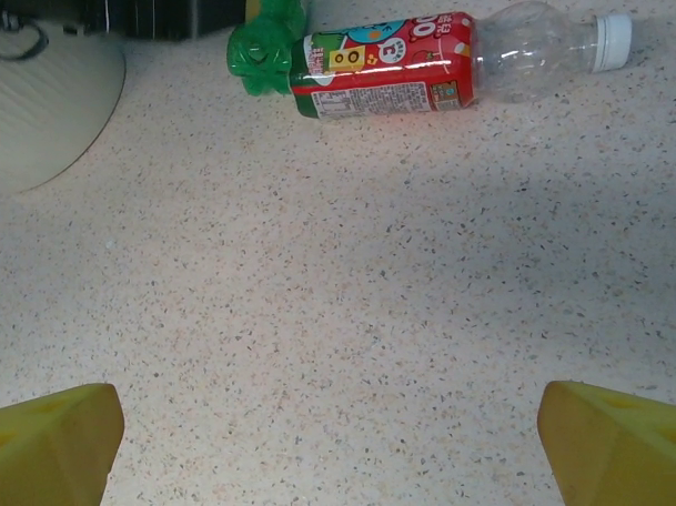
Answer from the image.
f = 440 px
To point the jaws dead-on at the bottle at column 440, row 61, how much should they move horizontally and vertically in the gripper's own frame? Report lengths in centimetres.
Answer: right: 7.0 / up: 5.5
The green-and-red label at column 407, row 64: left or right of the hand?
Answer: right
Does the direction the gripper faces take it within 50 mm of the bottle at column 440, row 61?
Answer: Nope.
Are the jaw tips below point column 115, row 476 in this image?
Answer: Nope.
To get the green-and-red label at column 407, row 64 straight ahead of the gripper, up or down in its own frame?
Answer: up
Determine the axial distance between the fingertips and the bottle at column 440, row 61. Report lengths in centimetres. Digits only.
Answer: 22.0
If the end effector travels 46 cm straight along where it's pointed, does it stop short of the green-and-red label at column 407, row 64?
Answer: Nope.
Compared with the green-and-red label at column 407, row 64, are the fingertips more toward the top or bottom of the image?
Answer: Bottom.
